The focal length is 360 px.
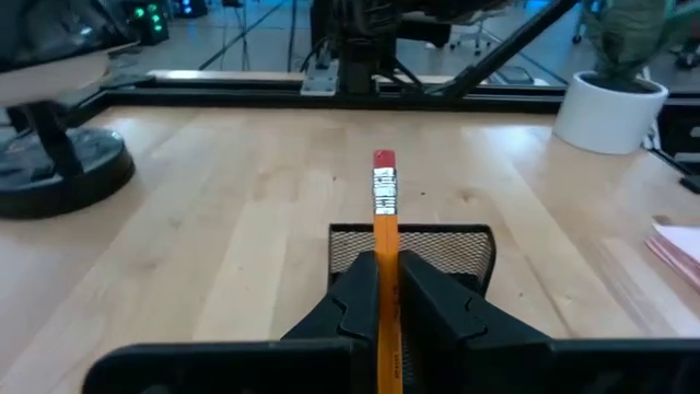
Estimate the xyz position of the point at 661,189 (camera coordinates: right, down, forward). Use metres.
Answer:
(0.317, -0.011, 0.360)

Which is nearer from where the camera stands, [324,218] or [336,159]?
[324,218]

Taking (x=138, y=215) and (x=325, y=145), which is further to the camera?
(x=325, y=145)

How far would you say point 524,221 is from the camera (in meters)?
0.31

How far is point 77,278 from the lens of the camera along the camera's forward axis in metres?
0.25

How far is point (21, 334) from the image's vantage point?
0.21 meters

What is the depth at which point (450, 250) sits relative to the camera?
0.23 m

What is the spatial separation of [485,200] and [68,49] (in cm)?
33.2

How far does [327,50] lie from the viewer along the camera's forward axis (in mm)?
592

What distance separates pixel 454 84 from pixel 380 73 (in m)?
0.11

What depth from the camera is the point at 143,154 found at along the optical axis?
39.9 centimetres

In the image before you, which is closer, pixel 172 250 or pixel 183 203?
pixel 172 250

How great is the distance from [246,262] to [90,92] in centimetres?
42.5

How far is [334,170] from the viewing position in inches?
14.87

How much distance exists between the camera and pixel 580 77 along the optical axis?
0.43 metres

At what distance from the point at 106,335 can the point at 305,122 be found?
338 mm

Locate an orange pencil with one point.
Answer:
(384, 208)

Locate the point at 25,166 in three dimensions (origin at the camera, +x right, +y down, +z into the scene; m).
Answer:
(-0.295, -0.030, 0.316)
